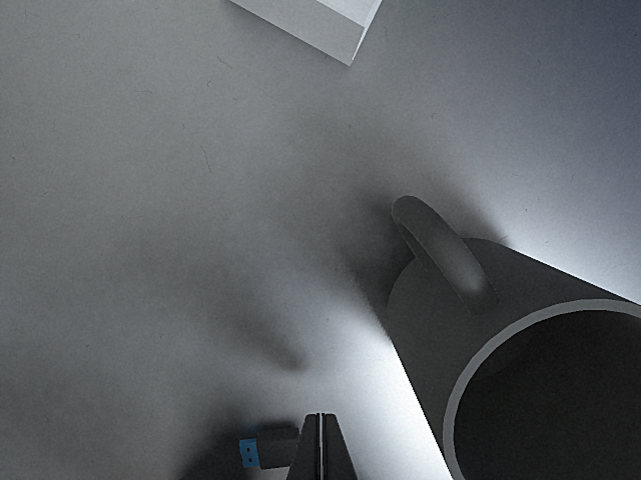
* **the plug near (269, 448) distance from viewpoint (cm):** 18.7
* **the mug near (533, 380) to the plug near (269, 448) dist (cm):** 12.9
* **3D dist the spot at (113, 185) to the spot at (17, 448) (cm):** 14.9
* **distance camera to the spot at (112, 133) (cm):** 16.4
